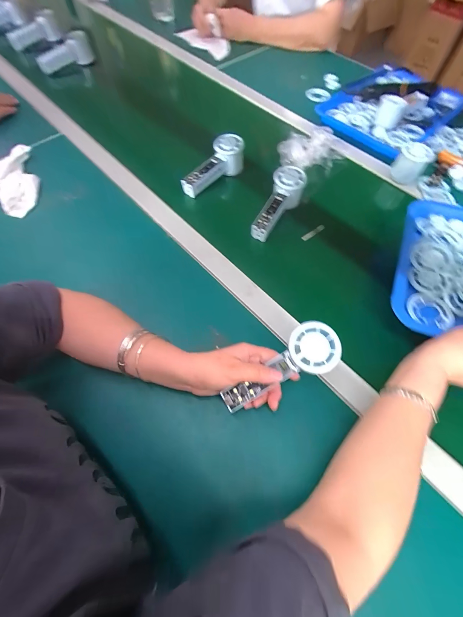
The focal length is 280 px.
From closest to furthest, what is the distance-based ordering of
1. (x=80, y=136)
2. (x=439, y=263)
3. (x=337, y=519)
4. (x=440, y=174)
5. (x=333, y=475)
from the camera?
(x=337, y=519)
(x=333, y=475)
(x=439, y=263)
(x=440, y=174)
(x=80, y=136)

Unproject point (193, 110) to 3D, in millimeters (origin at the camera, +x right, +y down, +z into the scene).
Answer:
(-142, -743, 1053)

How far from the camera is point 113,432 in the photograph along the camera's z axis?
0.36m

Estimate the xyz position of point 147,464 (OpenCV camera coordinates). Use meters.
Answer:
(-0.104, 0.193, 0.347)

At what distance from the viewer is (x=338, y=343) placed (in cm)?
32.5

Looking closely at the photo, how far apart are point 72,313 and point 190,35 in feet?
3.33

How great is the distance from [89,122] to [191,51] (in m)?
0.48

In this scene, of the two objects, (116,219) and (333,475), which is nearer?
(333,475)

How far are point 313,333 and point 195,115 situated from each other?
1.09m

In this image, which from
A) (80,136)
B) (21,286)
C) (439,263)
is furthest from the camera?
(80,136)

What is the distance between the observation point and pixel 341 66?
80.6cm

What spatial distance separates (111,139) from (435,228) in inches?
46.96

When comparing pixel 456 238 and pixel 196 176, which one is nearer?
pixel 456 238

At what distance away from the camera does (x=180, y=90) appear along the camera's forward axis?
3.357 feet

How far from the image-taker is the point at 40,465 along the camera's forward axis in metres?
0.23

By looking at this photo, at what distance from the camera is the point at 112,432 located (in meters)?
0.36

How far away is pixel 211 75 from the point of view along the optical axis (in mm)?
826

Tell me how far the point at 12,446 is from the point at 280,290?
0.52 m

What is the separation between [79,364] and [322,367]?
325mm

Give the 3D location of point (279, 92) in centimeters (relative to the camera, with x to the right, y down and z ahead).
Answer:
(16.5, -73.6, 95.6)

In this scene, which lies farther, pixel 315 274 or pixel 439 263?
pixel 315 274

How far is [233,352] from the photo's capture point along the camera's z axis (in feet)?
1.15

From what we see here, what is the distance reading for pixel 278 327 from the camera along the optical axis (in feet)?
1.51
